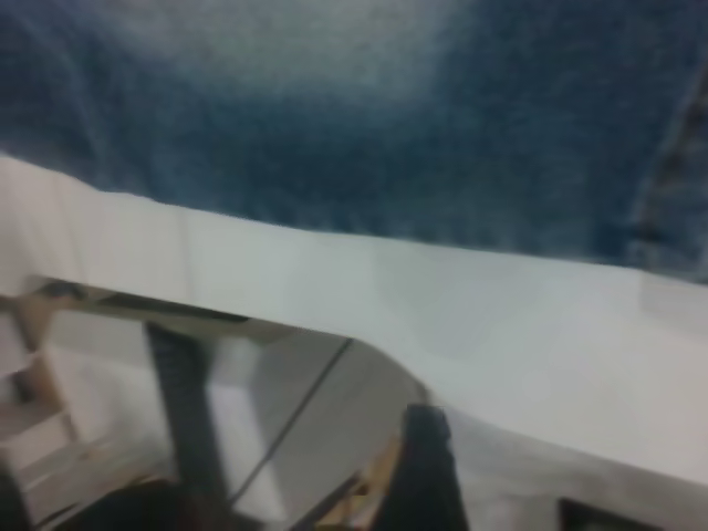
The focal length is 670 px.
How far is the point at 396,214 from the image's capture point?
0.774 feet

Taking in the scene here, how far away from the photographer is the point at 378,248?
0.842 ft

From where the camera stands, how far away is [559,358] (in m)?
0.219

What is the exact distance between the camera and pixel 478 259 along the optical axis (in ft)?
0.744

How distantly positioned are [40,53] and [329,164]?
207 mm

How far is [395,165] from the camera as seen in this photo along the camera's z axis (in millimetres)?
233

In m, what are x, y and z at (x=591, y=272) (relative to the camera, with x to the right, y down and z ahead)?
(0.072, 0.000, 0.201)

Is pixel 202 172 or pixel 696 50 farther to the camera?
pixel 202 172

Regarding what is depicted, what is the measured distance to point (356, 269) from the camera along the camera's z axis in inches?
10.58

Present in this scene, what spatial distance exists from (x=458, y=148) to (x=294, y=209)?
0.080 m

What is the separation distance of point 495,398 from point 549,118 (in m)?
0.103

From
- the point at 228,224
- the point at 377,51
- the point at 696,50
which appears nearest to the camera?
the point at 696,50

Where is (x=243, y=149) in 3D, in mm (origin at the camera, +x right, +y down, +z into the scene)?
(-44, -51, 283)

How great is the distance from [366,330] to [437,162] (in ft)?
0.282

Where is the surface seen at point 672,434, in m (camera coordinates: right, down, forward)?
(0.096, 0.049, 0.202)

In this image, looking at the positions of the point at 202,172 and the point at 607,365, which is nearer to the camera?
the point at 607,365

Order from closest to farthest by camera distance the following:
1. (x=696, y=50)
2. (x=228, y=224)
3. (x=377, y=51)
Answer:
(x=696, y=50) < (x=377, y=51) < (x=228, y=224)

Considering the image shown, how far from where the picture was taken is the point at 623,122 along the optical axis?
0.179 m

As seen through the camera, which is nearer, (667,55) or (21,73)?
(667,55)

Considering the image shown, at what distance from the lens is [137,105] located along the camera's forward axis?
0.325 m

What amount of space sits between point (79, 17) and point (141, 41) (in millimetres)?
50

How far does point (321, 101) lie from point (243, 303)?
0.124 meters

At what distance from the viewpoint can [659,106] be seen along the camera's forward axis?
171mm
